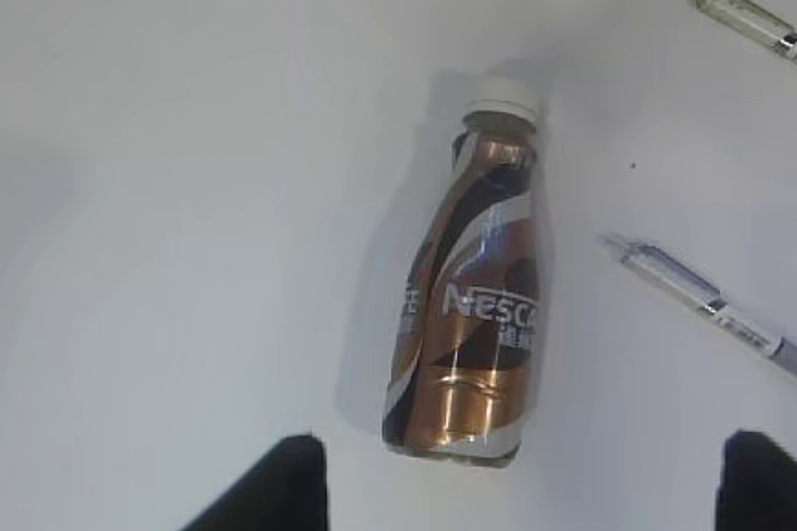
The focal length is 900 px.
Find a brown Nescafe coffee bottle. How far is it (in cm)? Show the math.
Pixel: (456, 401)
Endpoints: (447, 458), (510, 80)
Size in pixels = sqrt((510 - 447)**2 + (458 - 80)**2) = 383 px
Actual size ~ 16.3 cm
Depth = focal length * actual size / size in pixels = 900 * 16.3 / 383 = 38.3 cm
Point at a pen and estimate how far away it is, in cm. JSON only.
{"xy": [724, 6], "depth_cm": 44.0}
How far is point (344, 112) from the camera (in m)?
0.41
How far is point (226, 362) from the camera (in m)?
0.40
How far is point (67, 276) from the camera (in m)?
0.39
